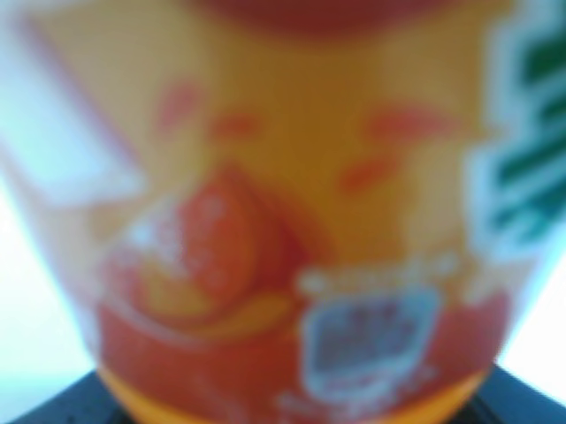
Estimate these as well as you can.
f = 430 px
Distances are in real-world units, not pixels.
Prompt: how far away is point x=10, y=280 from point x=30, y=340
Response: about 32 mm

Prompt: I'd like the distance from the camera to point x=10, y=280.
Response: about 177 mm

Prompt: Along the viewing direction, how far away is point x=30, y=340?
Response: about 158 mm

